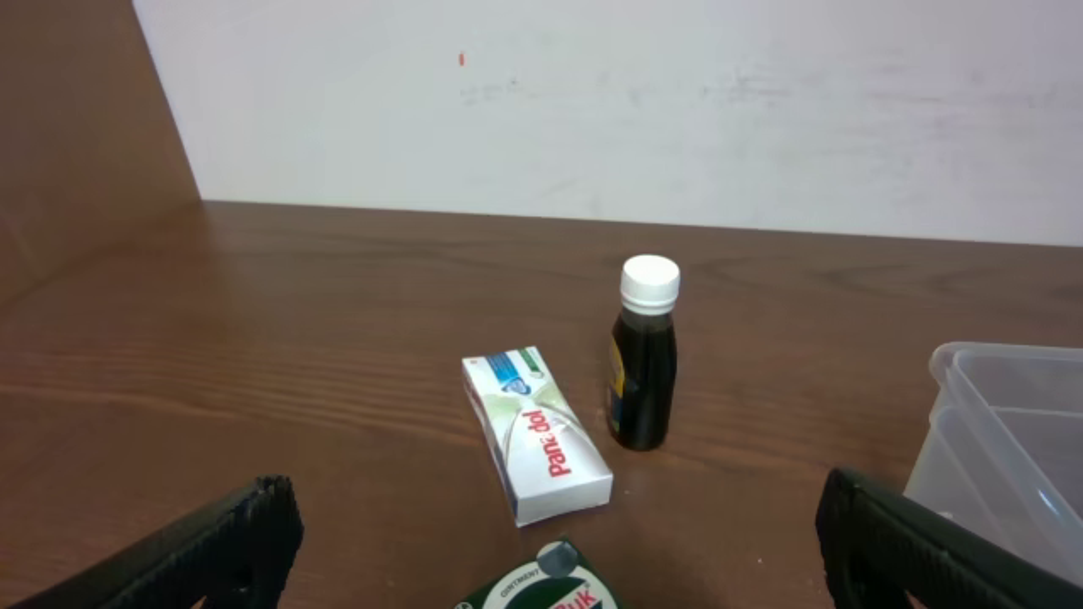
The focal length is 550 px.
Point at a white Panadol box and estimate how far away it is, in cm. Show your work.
Pixel: (554, 472)
Edge pixels: (490, 448), (574, 416)
Apparent span = sqrt((574 - 490)^2 + (448 - 416)^2) = 90 px
True span: about 4.9 cm
Distance = focal length * true span / apparent span = 550 * 4.9 / 90 = 29.9 cm
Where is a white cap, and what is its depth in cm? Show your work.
Pixel: (652, 273)
Edge pixels: (650, 256), (650, 315)
Apparent span = 315 - 256 = 59 px
True span: about 3.1 cm
Distance = focal length * true span / apparent span = 550 * 3.1 / 59 = 28.9 cm
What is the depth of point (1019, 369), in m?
0.239
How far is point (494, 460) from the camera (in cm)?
31.7
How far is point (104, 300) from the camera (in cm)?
47.3
